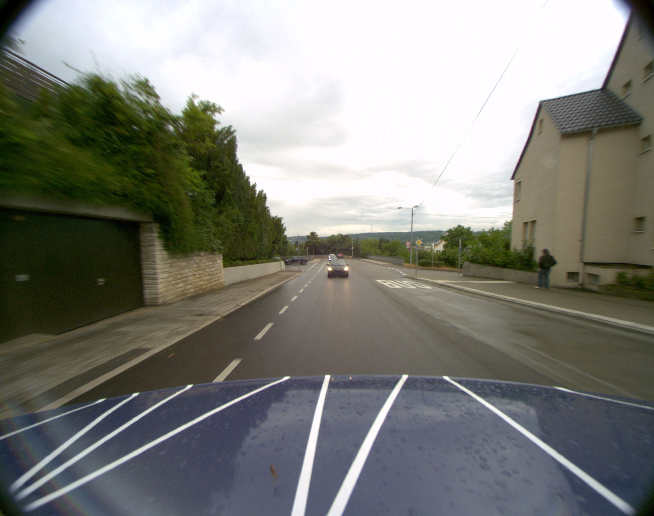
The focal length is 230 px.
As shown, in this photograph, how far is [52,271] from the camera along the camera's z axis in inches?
190

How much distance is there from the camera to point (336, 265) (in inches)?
762

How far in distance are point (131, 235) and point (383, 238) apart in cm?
6923

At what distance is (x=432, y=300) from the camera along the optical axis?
879 cm

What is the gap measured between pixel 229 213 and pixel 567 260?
1669cm

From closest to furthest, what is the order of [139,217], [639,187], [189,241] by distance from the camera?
[139,217], [189,241], [639,187]

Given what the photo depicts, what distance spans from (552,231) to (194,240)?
1585 cm

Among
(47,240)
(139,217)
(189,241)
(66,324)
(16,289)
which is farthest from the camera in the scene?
(189,241)

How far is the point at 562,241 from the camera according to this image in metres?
10.6

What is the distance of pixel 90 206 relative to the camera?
189 inches

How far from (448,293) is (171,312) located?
38.0 feet

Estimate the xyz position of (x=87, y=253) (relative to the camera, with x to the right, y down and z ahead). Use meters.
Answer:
(-5.74, -0.17, 5.48)

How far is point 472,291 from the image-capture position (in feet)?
33.8

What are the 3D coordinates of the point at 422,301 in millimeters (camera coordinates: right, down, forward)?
(3537, 1531, 8622)

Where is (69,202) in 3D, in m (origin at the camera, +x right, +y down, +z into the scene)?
(-4.97, -1.12, 4.41)

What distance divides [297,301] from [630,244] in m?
14.0

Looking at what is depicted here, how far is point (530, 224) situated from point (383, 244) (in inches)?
2122

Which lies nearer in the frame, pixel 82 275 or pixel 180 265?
pixel 82 275

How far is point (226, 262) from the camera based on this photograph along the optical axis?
519 inches

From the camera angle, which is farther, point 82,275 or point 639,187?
point 639,187

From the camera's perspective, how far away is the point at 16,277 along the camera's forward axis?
14.0 feet

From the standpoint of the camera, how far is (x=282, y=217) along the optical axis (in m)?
21.9

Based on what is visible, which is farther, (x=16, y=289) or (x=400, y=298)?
(x=400, y=298)
